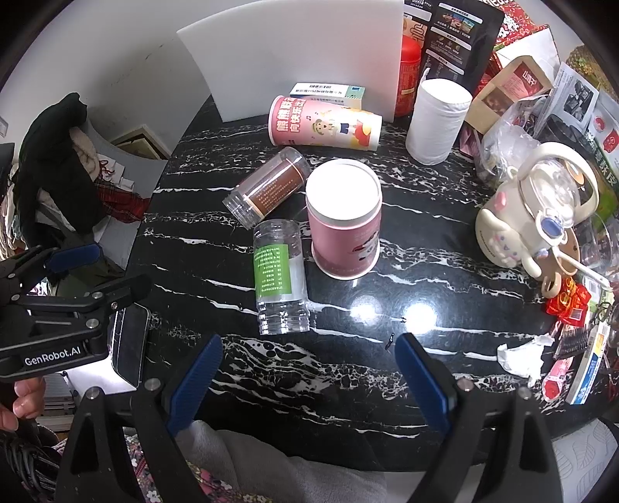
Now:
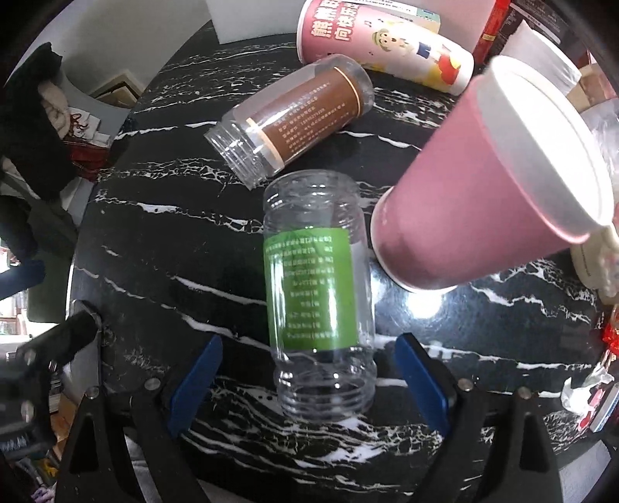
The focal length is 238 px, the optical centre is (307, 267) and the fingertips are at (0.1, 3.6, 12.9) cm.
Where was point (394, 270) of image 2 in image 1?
[323, 267]
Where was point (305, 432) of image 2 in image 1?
[279, 367]
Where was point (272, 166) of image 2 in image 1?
[258, 217]
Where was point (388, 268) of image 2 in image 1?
[320, 266]
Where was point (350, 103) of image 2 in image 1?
[296, 178]
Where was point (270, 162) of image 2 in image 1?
[256, 215]
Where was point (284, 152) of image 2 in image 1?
[263, 210]
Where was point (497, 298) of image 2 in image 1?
[400, 280]
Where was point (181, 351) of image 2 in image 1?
[208, 324]
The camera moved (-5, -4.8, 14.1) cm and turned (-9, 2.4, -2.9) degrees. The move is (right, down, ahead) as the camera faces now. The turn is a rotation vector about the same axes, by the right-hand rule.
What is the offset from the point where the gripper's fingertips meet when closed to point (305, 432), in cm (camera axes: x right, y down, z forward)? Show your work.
Same point in image 1: (279, 367)
Lens distortion: too large to triangulate
Estimated depth ≈ 15.2 cm
Right of the camera ≈ -0.2 cm
Down from the camera ≈ 12.8 cm
Offset = (right, down, depth) - fingertips = (-0.2, 12.8, 15.2) - (0.1, 3.6, 12.9) = (-0.3, 9.2, 2.3) cm
Between the fingers? no
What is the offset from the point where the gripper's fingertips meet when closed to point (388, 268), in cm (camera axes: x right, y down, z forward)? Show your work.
Same point in image 1: (320, 266)
Lens distortion: small
With the camera's turn undone = (320, 266) rotated by (9, -2.4, 2.9) degrees = (311, 229)
Parallax in x = 311 - 388 = -77 px
Pixels from centre = 311 - 307 = 4 px
Depth = (focal length · move right - pixels from centre · move ahead) / parallax = (238 · (-5) - 4 · 14.1) / (-77) = (-1190 - 56.4) / (-77) = -1246.4 / (-77) = 16.2 cm
Right of the camera ≈ 5.7 cm
Down from the camera ≈ 0.1 cm
Offset = (right, down, depth) - fingertips = (5.7, 0.1, 16.2) - (0.1, 3.6, 12.9) = (5.6, -3.5, 3.3) cm
Between the fingers? no
